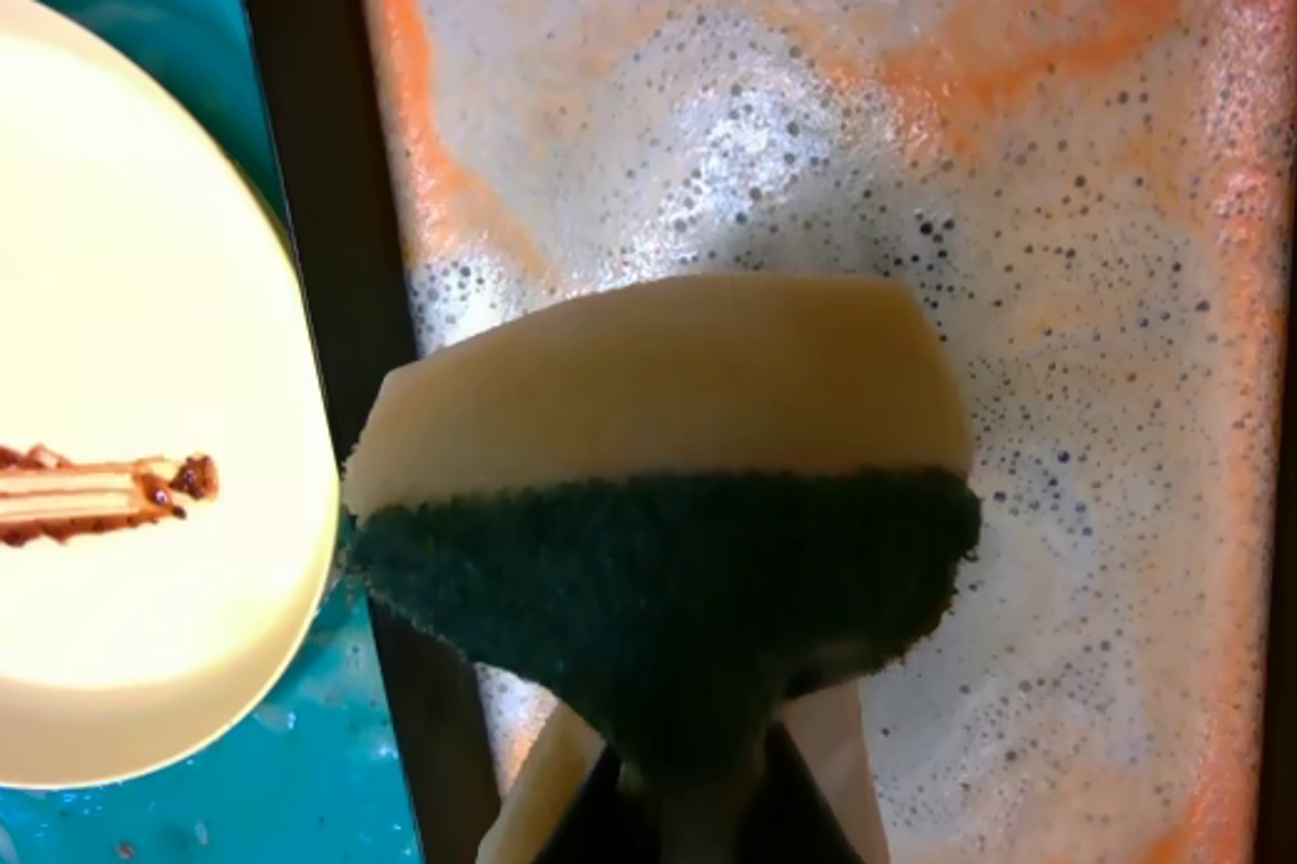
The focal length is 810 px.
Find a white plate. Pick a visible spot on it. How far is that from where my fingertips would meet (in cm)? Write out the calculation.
Where the fingertips would meet: at (692, 741), depth ~ 9.5 cm
White plate: at (108, 334), depth ~ 19.1 cm
Ahead = object depth - fingertip depth = 19.1 - 9.5 = 9.6 cm
Right of the fingertips ~ -14.0 cm
Down from the fingertips ~ -6.1 cm
Total distance = sqrt(ahead**2 + right**2 + down**2) = sqrt(9.6**2 + (-14.0)**2 + (-6.1)**2) = 18.0 cm
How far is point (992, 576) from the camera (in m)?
0.175
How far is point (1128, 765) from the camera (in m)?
0.181
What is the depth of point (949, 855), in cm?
19.2
